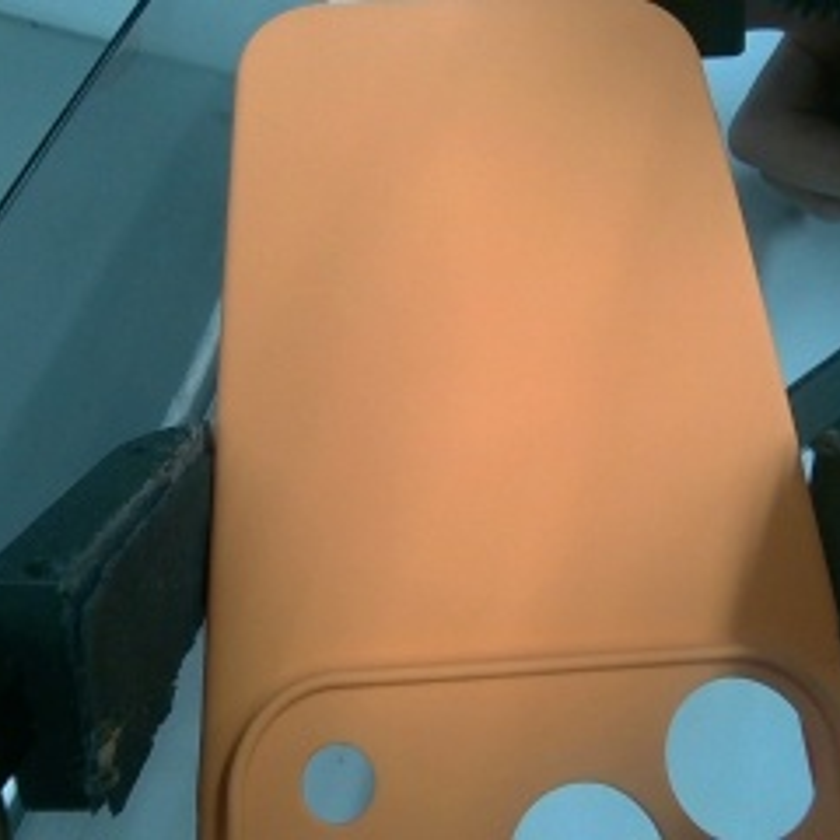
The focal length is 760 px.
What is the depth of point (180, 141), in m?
0.225
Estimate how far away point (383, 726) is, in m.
0.074
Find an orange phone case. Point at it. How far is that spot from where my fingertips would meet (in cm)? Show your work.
Where the fingertips would meet: pixel (509, 470), depth ≈ 11.4 cm
Orange phone case: pixel (519, 544), depth ≈ 8.2 cm
Ahead = object depth - fingertip depth = 8.2 - 11.4 = -3.2 cm
Right of the fingertips ≈ -0.1 cm
Down from the fingertips ≈ 0.6 cm
Straight-line distance = sqrt(ahead^2 + right^2 + down^2) = sqrt((-3.2)^2 + (-0.1)^2 + 0.6^2) = 3.3 cm
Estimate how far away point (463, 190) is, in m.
0.100
